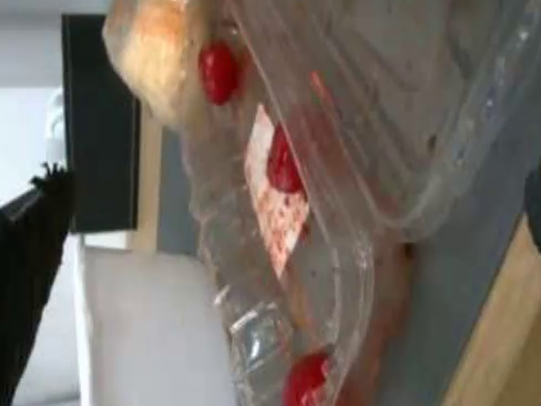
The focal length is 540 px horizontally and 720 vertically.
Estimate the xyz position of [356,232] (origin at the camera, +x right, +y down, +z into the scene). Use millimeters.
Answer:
(25, 6, 159)

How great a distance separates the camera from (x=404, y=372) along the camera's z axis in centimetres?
18.4

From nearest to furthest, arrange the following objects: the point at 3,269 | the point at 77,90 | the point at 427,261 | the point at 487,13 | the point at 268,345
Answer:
the point at 3,269 → the point at 487,13 → the point at 427,261 → the point at 268,345 → the point at 77,90

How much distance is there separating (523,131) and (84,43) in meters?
0.667

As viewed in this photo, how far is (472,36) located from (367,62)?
0.043 metres

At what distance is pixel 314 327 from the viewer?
21.0 cm

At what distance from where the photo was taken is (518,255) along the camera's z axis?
0.135 metres

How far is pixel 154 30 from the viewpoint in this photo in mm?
343

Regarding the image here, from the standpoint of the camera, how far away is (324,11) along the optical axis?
199 millimetres

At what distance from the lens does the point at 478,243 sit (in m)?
0.147

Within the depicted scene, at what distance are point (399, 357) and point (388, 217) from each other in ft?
0.143

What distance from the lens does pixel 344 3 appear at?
0.615ft

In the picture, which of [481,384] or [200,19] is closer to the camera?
[481,384]

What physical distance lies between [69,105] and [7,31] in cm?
23.5

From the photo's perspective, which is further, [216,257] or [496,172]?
[216,257]

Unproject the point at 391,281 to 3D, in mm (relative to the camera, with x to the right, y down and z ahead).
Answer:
(38, 18, 170)

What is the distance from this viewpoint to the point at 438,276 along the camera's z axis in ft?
0.536

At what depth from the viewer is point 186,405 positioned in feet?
1.015

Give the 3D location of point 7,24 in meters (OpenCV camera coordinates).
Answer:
(-0.415, -0.211, 0.833)

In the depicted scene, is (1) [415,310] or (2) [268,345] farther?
(2) [268,345]

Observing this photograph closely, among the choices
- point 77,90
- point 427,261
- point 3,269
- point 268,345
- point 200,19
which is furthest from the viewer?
point 77,90

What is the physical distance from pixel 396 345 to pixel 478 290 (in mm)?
45

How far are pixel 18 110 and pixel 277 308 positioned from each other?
25.90 inches
